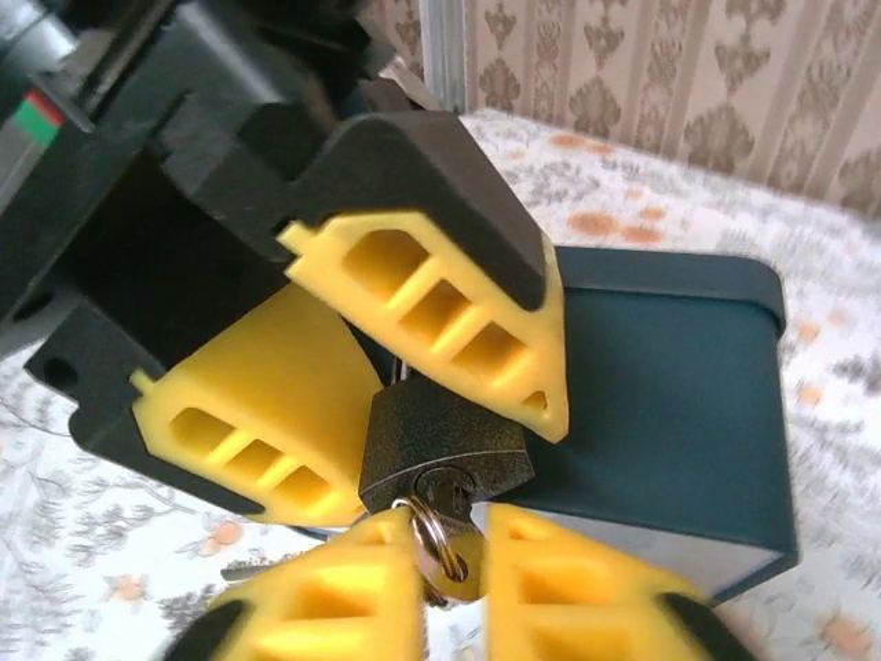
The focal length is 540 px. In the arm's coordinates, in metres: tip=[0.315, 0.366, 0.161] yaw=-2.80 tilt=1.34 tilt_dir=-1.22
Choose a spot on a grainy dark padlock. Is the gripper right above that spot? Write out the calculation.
Grainy dark padlock: at (442, 448)
Spot straight below the gripper: (451, 536)
Gap right in the picture ~ -0.001 m
Gap up in the picture ~ 0.012 m
Picture right, in the arm's axes = (cos(yaw), sin(yaw)) = (cos(-2.80), sin(-2.80)) = (-0.942, -0.335)
Picture up, in the arm's axes = (-sin(yaw), cos(yaw)) = (0.335, -0.942)
Move = gap right * picture right + gap up * picture up = -0.001 * (-0.942, -0.335) + 0.012 * (0.335, -0.942) = (0.005, -0.011) m
New position = tip + move = (0.315, 0.366) + (0.005, -0.011) = (0.320, 0.355) m
Length of the move = sqrt(0.005**2 + (-0.011)**2) = 0.012 m
Lined up (within 0.02 m)? 0.012 < 0.02, so yes
